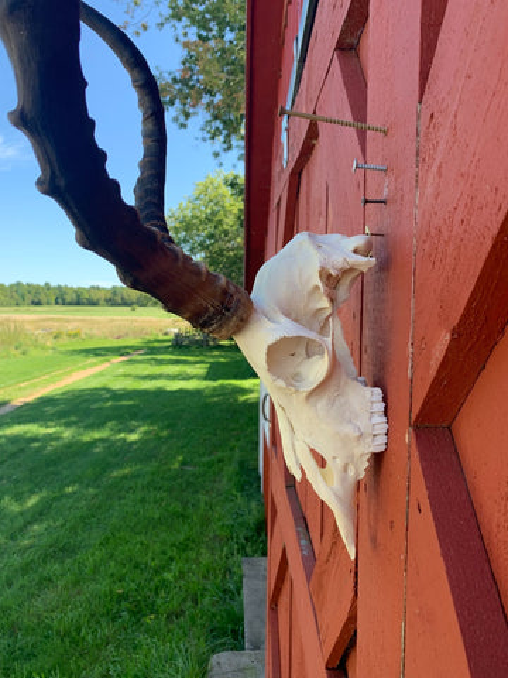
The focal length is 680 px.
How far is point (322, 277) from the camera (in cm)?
51.2
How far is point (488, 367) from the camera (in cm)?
39.1
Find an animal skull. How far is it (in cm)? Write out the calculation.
Pixel: (316, 366)
Edges: (297, 236), (350, 555)
Apparent span = √((350 - 297)² + (555 - 236)²) = 323 px
True span ≈ 25.2 cm
Distance = focal length · true span / apparent span = 680 · 25.2 / 323 = 53.1 cm
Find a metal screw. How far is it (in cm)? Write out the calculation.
Pixel: (333, 120)
Edges: (280, 110), (387, 130)
Apparent span = √((387 - 280)² + (130 - 110)²) = 109 px
True span ≈ 8.4 cm
Distance = focal length · true span / apparent span = 680 · 8.4 / 109 = 52.4 cm
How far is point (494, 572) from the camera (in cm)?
38.7
